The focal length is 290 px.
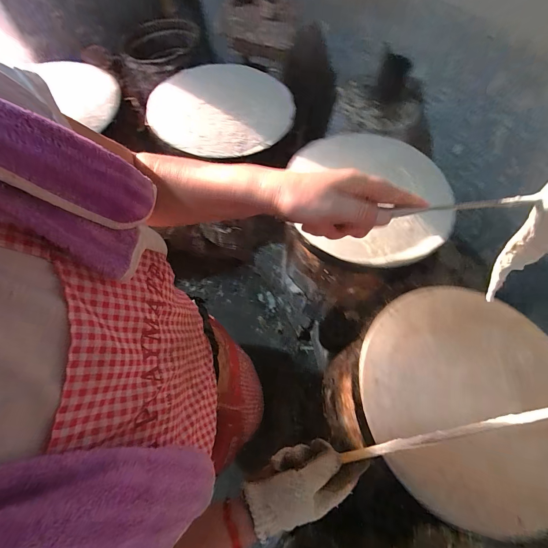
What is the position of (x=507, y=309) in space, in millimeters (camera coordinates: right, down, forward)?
(441, 68, 552)

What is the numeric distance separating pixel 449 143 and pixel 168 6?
149.9 centimetres

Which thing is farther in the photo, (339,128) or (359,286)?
(339,128)

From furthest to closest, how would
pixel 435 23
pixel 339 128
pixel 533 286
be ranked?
pixel 533 286 → pixel 339 128 → pixel 435 23

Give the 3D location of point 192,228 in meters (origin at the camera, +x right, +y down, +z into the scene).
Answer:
(-0.342, -0.192, 1.224)

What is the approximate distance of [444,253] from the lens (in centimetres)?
133.9

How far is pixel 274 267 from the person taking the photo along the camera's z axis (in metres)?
1.15

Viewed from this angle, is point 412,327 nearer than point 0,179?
No

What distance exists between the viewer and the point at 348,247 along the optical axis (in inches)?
24.47

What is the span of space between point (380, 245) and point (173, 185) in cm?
45.0

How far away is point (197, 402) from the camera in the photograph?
0.32 meters

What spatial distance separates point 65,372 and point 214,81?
914mm

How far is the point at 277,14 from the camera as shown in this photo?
89.4 cm

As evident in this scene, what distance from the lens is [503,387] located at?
0.49 meters

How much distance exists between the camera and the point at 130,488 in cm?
18.1

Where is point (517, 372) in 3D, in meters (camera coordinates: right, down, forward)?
(0.421, 0.170, 0.503)

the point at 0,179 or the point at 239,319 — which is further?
the point at 239,319

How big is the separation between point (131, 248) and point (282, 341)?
48.76 inches

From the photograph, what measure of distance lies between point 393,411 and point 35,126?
55.8 cm

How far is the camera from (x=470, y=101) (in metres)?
0.93

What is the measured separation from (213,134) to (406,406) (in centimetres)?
76.0

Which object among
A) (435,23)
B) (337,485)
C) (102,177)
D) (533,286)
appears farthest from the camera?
(533,286)

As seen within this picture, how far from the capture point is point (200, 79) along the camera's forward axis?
2.820 feet
